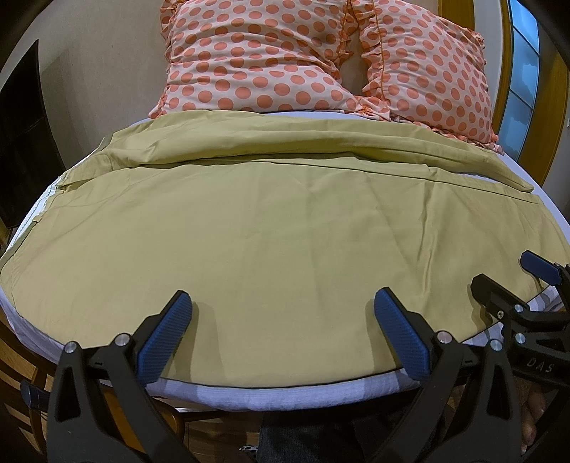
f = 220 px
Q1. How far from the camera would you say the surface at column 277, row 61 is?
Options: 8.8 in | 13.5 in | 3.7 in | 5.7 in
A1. 13.5 in

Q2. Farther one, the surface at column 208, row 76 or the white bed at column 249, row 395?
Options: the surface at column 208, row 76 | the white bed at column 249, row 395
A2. the surface at column 208, row 76

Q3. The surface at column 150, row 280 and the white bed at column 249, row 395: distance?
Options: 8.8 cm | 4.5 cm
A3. 8.8 cm

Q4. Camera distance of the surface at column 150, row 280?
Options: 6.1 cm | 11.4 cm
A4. 11.4 cm

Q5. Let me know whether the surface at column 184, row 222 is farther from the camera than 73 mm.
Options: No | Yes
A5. Yes

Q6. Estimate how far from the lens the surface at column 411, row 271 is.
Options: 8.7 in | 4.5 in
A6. 4.5 in

